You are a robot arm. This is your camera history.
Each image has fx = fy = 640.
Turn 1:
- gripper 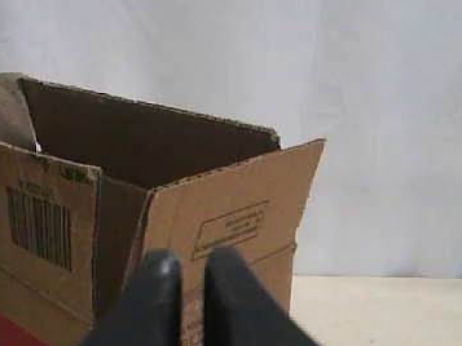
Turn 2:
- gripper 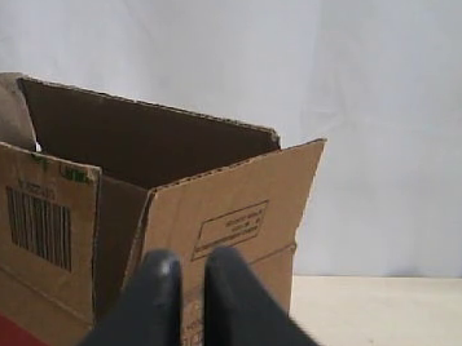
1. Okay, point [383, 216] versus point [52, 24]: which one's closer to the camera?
point [52, 24]
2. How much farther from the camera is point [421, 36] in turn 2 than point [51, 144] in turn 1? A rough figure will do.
22 centimetres
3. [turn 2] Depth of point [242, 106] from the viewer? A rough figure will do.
65 centimetres
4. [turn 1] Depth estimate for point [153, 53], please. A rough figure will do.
62 centimetres
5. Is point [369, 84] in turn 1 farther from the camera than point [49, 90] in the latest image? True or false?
true
